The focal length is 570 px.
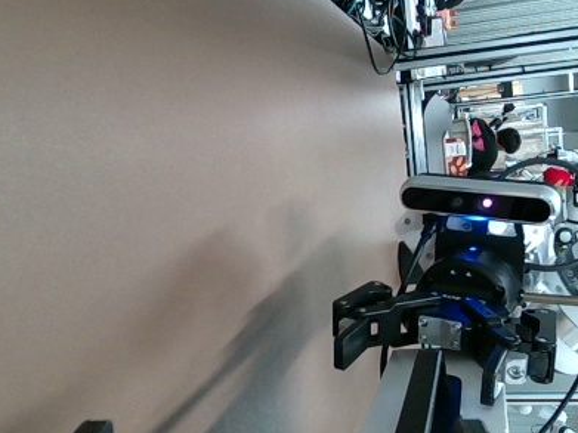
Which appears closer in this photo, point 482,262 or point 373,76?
point 482,262

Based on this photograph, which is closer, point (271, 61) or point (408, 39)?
point (271, 61)

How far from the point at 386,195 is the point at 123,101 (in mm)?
895

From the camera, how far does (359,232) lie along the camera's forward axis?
0.878 m

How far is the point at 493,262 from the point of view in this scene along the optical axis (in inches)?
14.97

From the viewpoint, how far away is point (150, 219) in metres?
0.333

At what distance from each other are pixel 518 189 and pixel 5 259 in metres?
0.300

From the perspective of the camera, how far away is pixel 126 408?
0.301 metres

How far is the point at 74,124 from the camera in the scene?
0.910 feet

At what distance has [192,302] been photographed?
0.374 metres

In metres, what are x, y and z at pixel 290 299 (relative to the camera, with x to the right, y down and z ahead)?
(0.002, 0.080, 0.556)

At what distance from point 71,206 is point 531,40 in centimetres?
126.7

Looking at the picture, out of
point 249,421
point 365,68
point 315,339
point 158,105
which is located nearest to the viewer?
point 158,105

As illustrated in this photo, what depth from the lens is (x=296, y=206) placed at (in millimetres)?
589

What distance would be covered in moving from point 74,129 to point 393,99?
116.1 cm

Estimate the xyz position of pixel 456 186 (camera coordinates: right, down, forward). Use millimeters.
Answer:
(115, -20, 388)

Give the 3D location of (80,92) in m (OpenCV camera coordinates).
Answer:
(-0.101, -0.060, 0.282)

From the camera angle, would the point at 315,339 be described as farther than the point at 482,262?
Yes

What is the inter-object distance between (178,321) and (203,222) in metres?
0.073

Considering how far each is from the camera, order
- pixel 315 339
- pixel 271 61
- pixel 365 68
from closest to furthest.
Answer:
pixel 271 61, pixel 315 339, pixel 365 68

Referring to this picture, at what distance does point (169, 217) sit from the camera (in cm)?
35.2

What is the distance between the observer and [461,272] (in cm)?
37.2

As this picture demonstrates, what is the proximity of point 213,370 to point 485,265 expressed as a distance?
0.197 meters
